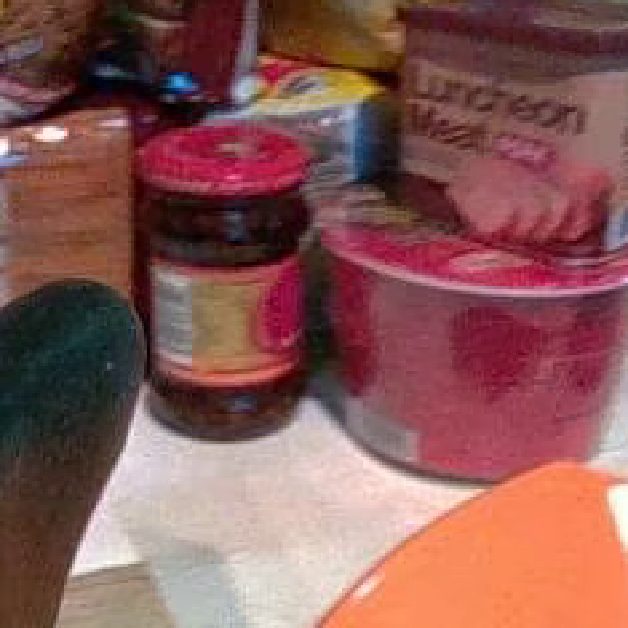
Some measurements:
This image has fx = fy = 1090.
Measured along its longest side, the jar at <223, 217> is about 11.4 centimetres.
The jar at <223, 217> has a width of 5.5 centimetres.
